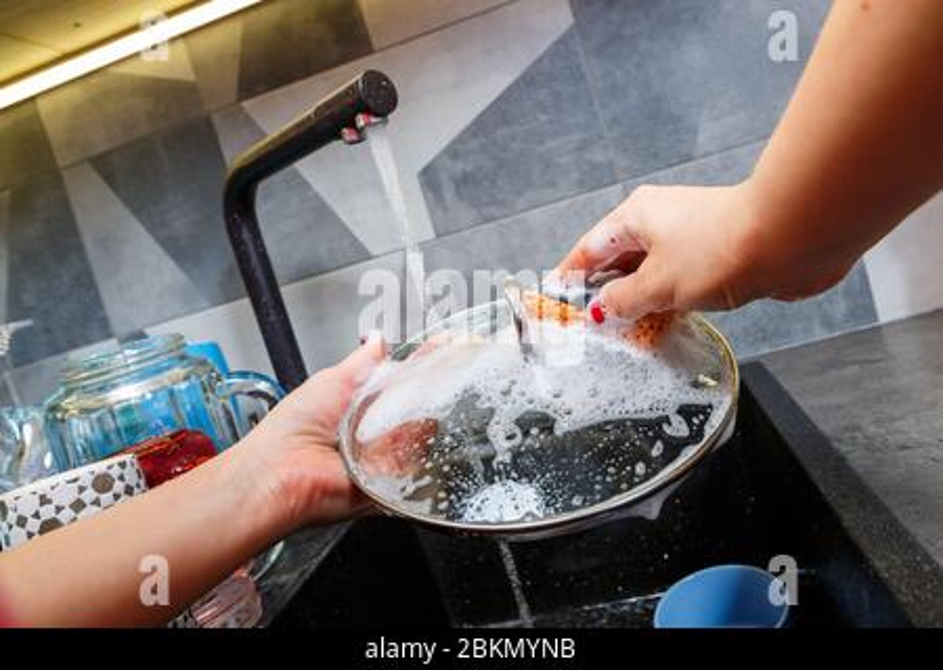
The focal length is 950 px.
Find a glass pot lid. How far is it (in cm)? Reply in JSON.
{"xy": [537, 415], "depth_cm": 54.7}
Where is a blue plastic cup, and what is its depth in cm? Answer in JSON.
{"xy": [724, 599], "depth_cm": 68.1}
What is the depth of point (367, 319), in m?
0.99
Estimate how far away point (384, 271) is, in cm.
98.2
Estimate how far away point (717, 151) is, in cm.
91.6
